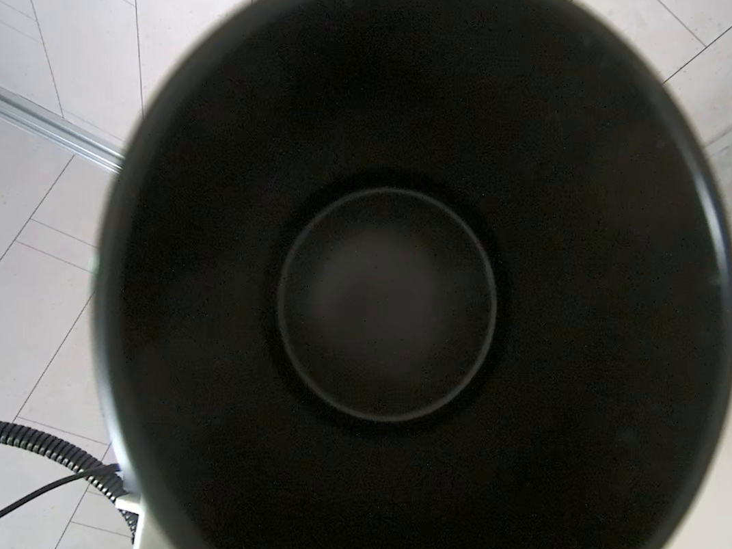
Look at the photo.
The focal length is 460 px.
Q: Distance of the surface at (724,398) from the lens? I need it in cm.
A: 5.8 cm
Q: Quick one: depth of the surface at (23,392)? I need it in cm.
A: 70.9 cm
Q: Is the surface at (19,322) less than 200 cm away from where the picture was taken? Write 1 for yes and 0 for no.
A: 1
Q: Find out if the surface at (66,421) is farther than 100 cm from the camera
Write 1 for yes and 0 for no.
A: 0
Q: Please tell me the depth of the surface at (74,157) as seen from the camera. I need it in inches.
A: 32.7 in
